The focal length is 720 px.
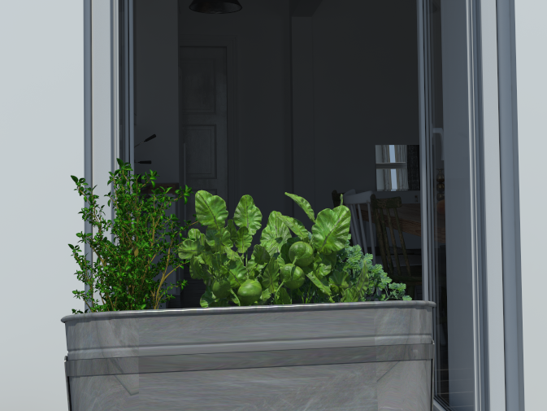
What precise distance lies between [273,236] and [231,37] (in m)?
7.08

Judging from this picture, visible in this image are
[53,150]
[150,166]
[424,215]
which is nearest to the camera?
[53,150]

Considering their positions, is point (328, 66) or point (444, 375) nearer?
point (328, 66)

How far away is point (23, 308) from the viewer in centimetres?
191

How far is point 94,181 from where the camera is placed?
6.64ft

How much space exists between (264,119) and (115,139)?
591 centimetres

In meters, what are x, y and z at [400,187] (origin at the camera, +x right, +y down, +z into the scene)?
(1.44, -0.20, 8.08)

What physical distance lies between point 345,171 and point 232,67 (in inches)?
67.5

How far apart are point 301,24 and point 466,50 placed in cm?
572

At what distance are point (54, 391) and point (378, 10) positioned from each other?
22.6ft

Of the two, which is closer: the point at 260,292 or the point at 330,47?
the point at 260,292

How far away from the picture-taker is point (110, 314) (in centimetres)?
87

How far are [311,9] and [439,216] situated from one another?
5.08m

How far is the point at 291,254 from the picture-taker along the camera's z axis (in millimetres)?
947

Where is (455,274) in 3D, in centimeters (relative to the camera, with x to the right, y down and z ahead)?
(302, 114, 1192)

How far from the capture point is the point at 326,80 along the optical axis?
26.2 ft

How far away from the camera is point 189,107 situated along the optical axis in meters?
7.89

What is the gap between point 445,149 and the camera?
12013 mm

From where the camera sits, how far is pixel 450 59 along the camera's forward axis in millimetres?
12367

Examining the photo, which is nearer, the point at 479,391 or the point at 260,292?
the point at 260,292

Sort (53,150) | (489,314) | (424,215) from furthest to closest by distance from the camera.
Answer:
(424,215), (489,314), (53,150)

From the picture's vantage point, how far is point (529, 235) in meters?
2.04

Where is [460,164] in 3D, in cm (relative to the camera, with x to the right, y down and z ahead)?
(330, -72, 1255)
